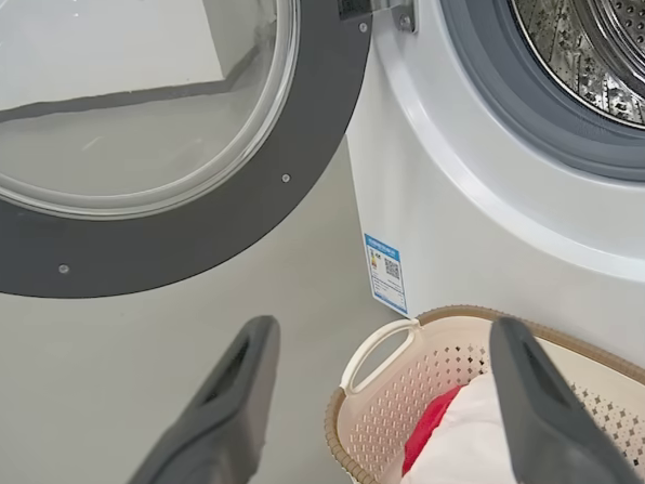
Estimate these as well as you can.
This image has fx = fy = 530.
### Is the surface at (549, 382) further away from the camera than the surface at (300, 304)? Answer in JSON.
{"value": false}

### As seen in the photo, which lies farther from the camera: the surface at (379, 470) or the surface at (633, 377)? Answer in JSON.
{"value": "surface at (379, 470)"}

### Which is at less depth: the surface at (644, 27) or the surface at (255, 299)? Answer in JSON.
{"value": "surface at (644, 27)"}

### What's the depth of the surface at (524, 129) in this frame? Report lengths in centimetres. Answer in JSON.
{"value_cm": 47.3}

